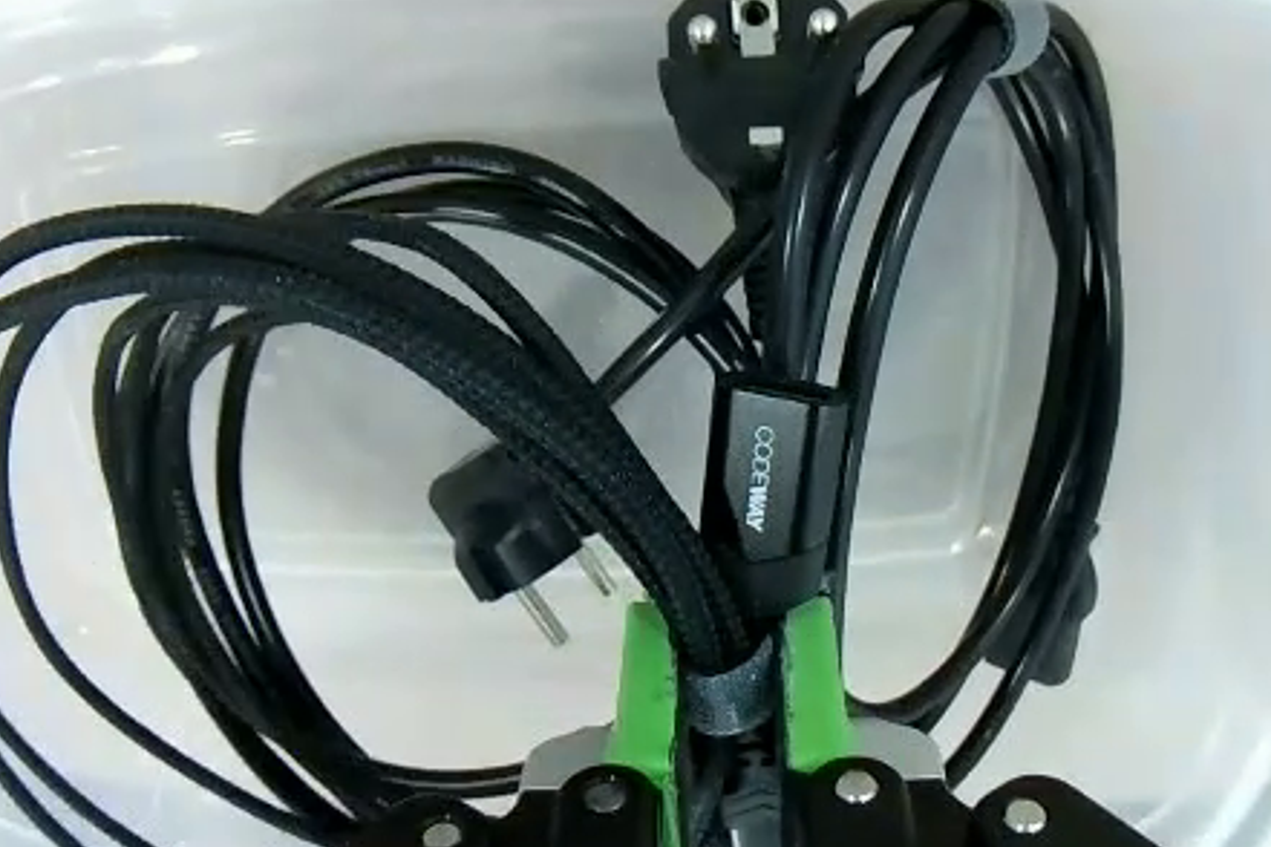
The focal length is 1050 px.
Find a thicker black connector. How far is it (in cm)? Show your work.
Position in the image: (779, 436)
Opposite edges: (755, 613), (784, 385)
Apparent span = √((784 − 755)² + (613 − 385)²) = 230 px
True span ≈ 3.2 cm
Depth = focal length × true span / apparent span = 1050 × 3.2 / 230 = 14.6 cm
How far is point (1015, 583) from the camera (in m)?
0.231
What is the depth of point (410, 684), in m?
0.294
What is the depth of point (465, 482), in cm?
22.9
